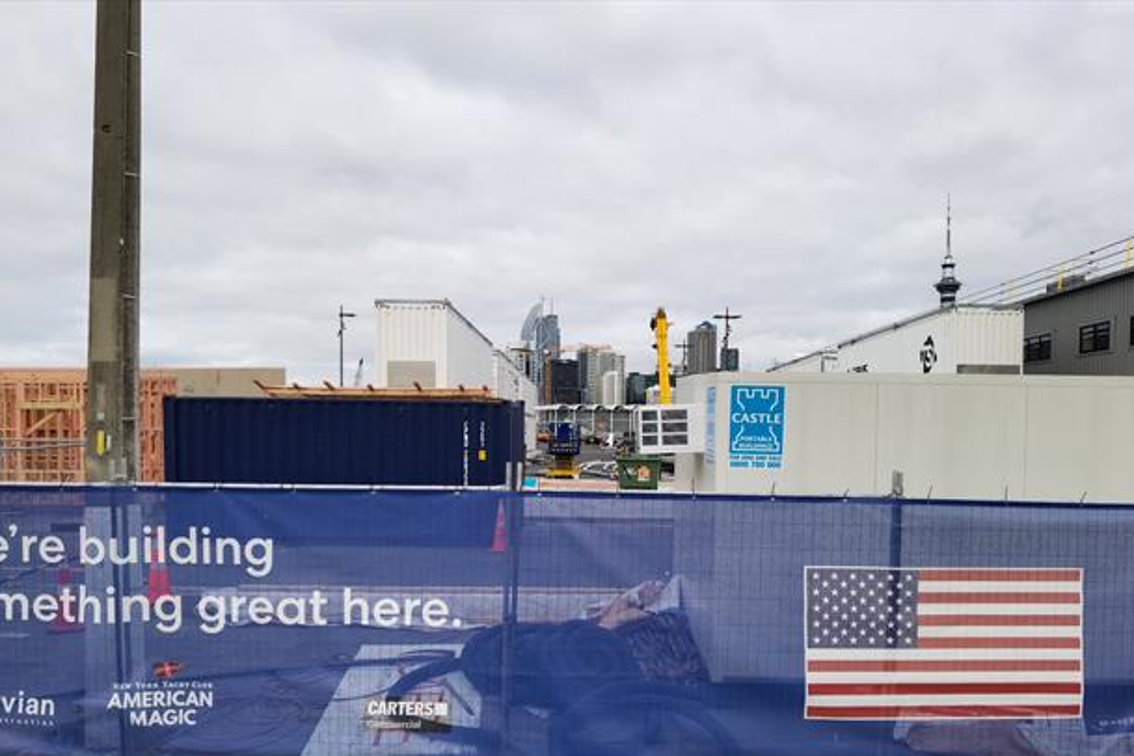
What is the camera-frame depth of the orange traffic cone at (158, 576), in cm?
438.3
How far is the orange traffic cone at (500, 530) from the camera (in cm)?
432.8
